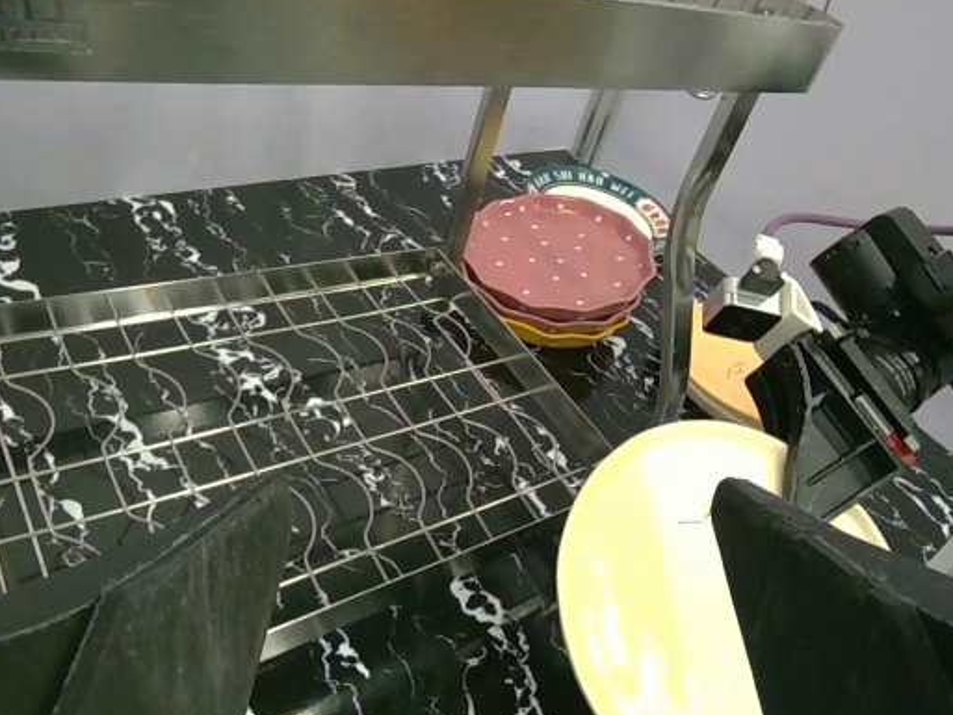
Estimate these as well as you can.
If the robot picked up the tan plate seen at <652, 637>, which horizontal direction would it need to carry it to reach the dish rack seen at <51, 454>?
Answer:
Left
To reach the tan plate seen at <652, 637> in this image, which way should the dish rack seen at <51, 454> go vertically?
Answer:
Down
